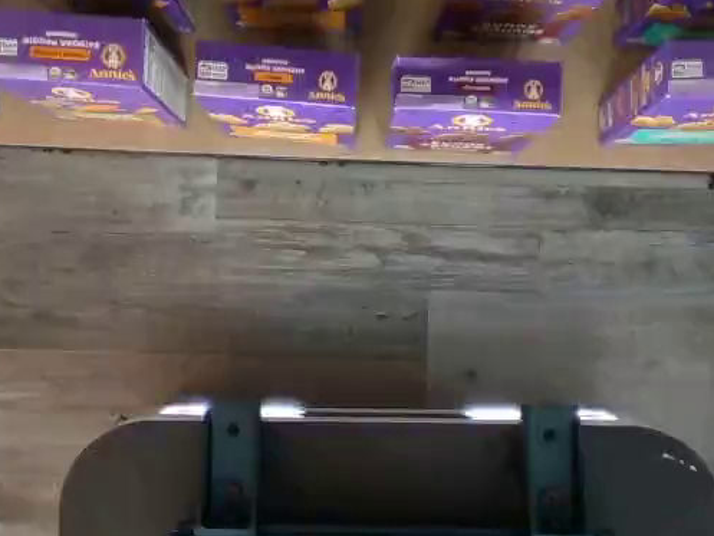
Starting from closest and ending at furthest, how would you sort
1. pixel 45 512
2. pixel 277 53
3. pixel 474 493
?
pixel 474 493 → pixel 277 53 → pixel 45 512

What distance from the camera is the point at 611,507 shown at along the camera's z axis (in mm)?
662

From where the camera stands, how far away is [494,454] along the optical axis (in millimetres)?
668

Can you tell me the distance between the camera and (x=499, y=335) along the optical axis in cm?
100.0

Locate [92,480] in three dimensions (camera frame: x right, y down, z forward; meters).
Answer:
(-0.205, 0.165, 0.665)

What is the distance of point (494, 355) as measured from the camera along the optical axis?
999 millimetres

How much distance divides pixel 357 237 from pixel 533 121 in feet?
0.993

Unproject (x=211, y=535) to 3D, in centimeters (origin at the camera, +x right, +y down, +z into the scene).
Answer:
(-10.2, 18.7, 60.1)

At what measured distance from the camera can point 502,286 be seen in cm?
100.1

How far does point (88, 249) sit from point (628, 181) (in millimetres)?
625

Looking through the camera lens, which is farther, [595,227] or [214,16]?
[595,227]

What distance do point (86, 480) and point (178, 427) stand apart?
0.270 ft

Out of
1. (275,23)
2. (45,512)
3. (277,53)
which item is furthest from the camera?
(45,512)

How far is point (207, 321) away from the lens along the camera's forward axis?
99.8cm

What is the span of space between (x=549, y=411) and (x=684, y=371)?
1.385 feet

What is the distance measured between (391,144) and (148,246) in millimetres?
315

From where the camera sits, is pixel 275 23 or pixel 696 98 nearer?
pixel 696 98

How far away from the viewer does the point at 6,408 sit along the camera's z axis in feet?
3.267

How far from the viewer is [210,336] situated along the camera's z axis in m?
0.997

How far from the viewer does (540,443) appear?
25.28 inches

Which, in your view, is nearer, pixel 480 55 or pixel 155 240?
pixel 480 55

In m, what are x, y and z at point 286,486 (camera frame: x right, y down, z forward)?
(-0.054, 0.169, 0.665)

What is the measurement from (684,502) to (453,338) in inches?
14.78
